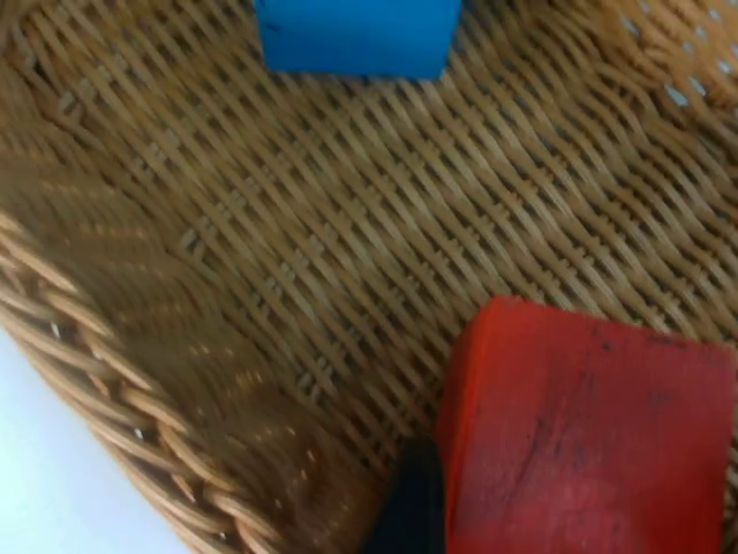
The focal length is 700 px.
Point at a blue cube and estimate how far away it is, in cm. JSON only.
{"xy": [352, 34], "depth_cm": 17.9}
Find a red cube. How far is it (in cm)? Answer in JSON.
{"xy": [588, 440], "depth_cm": 13.0}
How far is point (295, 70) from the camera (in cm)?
19.7
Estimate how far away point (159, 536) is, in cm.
18.1
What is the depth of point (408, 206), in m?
0.19
